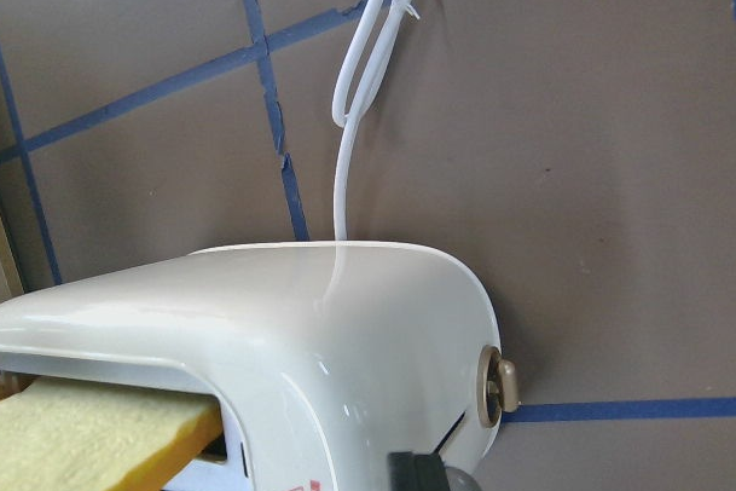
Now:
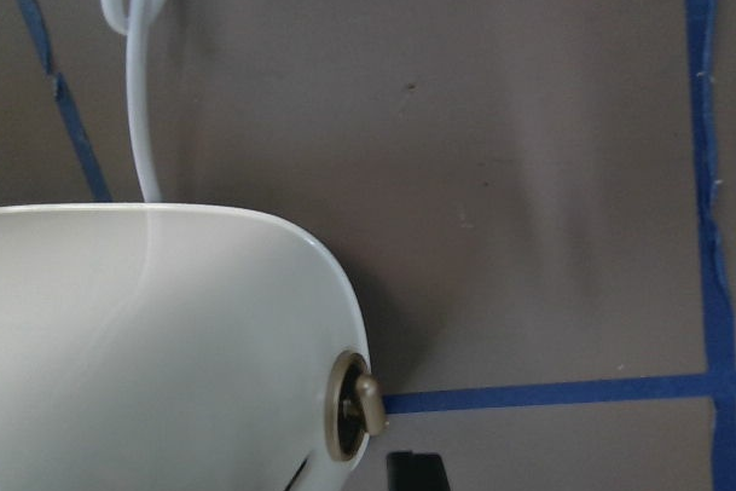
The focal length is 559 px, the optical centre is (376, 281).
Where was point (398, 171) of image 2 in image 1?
[533, 228]
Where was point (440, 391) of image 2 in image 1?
[556, 403]
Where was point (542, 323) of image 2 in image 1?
[643, 349]
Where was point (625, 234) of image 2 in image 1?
[710, 280]
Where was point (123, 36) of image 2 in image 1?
[341, 128]
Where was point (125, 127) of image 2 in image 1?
[329, 192]
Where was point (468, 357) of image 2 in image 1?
[581, 375]
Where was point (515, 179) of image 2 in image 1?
[624, 236]
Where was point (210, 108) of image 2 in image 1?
[396, 180]
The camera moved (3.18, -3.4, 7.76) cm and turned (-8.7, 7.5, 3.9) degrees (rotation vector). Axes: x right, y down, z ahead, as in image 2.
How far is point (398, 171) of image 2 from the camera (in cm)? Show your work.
In image 1: (533, 228)
Lens distortion: small
Corrected for the turn = (533, 228) rotated by (8.7, -7.5, -3.9) degrees = (453, 135)
Disparity in x = 453 − 398 = 55 px
Pixels from centre = 453 − 376 = 77 px
Depth = (focal length × move right − pixels from centre × move ahead) / disparity = (559 × 3.18 − 77 × 7.76) / 55 = (1777.62 − 597.52) / 55 = 1180.1 / 55 = 21.5 cm
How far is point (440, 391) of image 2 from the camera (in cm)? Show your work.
In image 1: (556, 403)
Lens distortion: small
Corrected for the turn = (556, 403) rotated by (8.7, -7.5, -3.9) degrees = (480, 304)
Disparity in y = 304 − 391 = -87 px
Pixels from centre = 304 − 281 = 23 px
Depth = (focal length × move down − pixels from centre × move ahead) / disparity = (559 × (-3.4) − 23 × 7.76) / (-87) = (-1900.6 − 178.48) / (-87) = -2079.08 / (-87) = 23.9 cm
